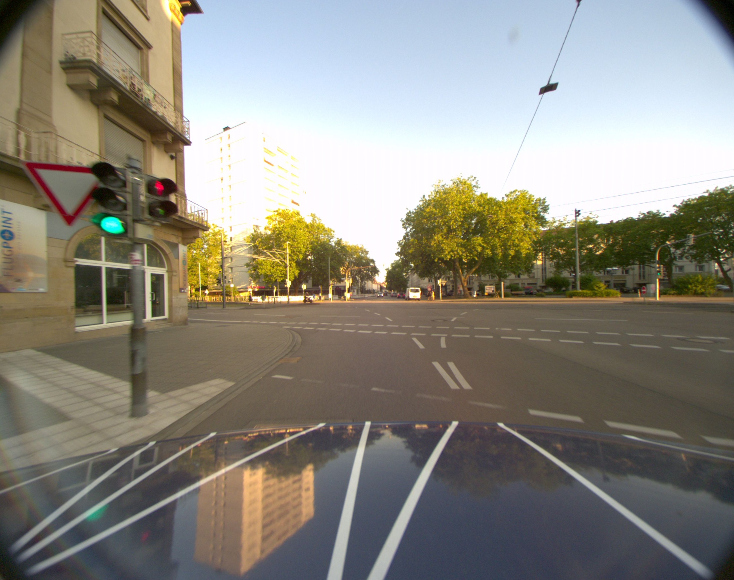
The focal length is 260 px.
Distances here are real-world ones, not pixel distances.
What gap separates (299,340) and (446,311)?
11.6 m

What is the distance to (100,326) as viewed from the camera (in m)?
8.65

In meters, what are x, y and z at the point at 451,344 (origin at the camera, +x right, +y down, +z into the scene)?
(2.48, 1.54, 7.72)

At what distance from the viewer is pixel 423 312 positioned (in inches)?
688

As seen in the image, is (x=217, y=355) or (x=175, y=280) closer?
(x=217, y=355)

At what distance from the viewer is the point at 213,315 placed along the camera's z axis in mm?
20577

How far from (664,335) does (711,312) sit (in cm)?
958

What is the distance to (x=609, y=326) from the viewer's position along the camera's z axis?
31.9 ft

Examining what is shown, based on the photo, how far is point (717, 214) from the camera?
4352 centimetres

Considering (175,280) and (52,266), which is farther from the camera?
(175,280)

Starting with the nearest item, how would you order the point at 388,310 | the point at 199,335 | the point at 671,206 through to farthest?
1. the point at 199,335
2. the point at 388,310
3. the point at 671,206

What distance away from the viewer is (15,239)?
6361 millimetres

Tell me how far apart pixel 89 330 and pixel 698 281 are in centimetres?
4994

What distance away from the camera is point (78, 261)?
7919 mm

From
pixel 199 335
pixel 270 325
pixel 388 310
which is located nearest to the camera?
pixel 199 335

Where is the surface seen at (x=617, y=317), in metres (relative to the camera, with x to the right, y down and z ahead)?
(11.61, 1.16, 12.02)

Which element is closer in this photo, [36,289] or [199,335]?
[36,289]

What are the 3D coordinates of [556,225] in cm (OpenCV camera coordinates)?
(4501, -1610, 6171)

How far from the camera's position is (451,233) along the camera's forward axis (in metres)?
42.2

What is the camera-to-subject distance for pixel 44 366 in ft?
18.5

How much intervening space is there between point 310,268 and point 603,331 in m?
61.7

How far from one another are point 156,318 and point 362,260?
226ft

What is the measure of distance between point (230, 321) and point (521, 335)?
52.4 ft
